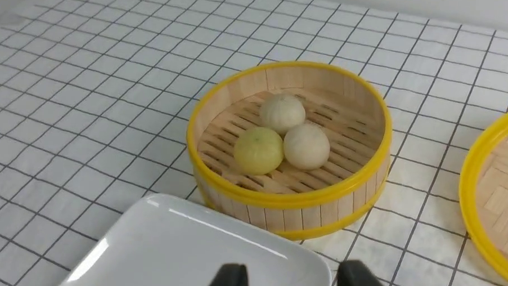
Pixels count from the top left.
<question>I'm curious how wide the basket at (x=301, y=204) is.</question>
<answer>Something like 22.7 centimeters.</answer>
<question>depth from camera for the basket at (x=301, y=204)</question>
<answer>48.5 centimeters from the camera.</answer>
